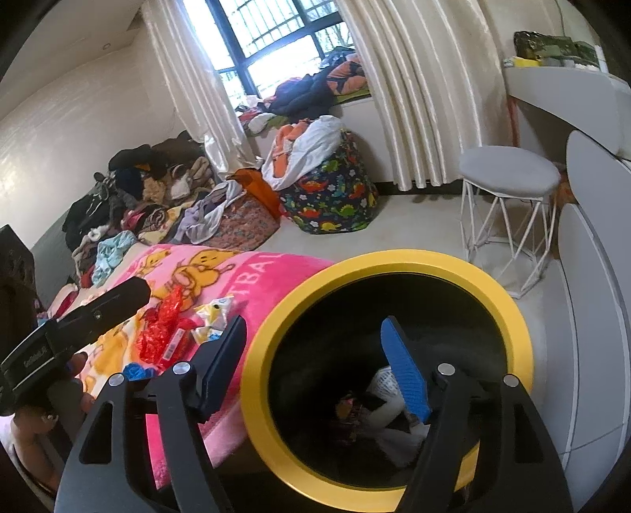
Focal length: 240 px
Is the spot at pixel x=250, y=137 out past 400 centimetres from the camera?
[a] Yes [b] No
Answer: [b] No
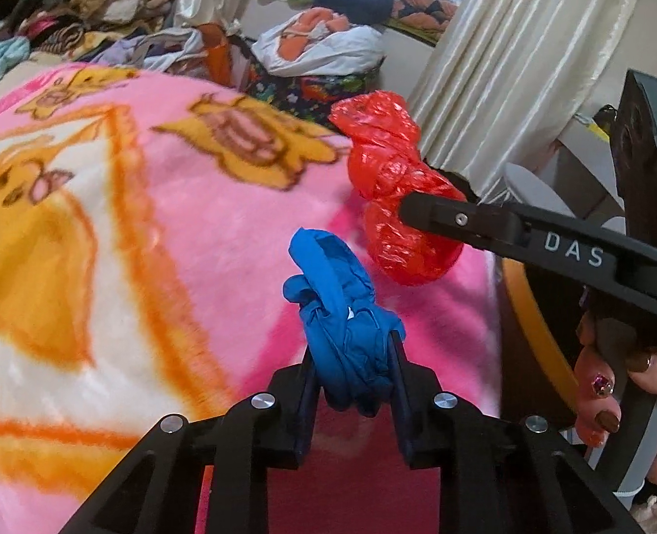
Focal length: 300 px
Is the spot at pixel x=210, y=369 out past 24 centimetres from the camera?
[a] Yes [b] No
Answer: [b] No
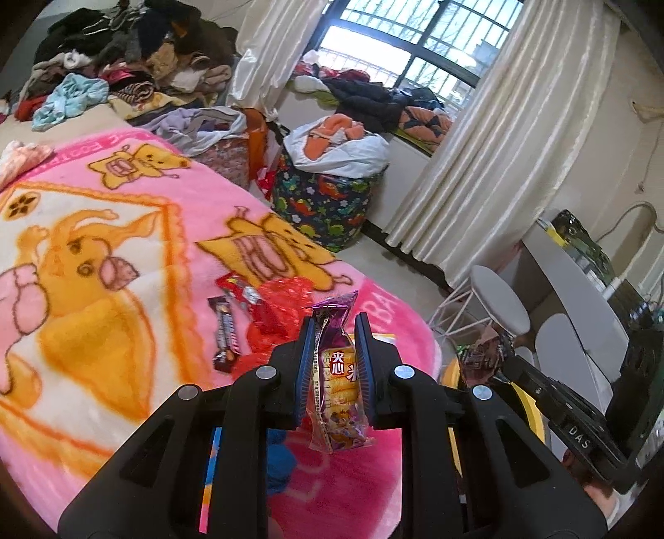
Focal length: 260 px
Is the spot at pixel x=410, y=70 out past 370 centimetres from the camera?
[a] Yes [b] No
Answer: [b] No
